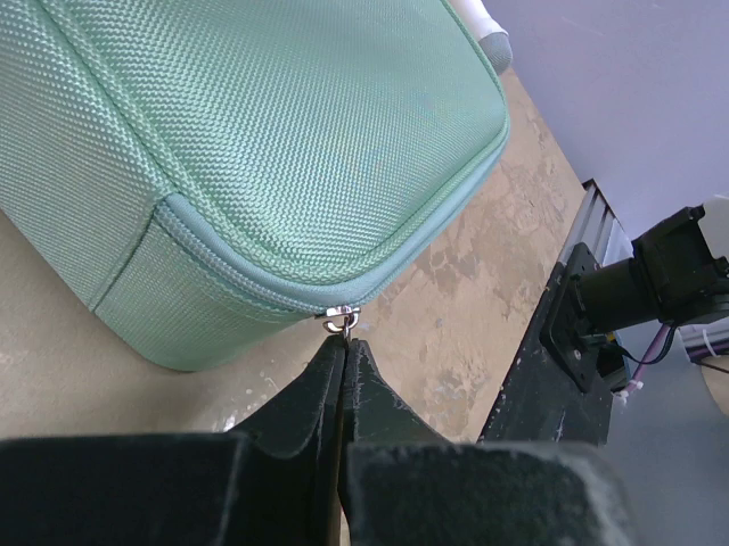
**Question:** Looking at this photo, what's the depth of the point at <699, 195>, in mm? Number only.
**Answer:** 614

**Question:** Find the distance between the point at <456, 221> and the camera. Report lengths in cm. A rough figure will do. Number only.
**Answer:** 37

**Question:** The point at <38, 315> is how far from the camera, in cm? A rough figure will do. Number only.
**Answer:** 15

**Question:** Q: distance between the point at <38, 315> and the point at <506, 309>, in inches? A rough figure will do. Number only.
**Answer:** 12

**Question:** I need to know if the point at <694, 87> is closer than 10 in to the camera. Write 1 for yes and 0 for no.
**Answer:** 0

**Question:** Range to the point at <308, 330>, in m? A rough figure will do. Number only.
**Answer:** 0.23

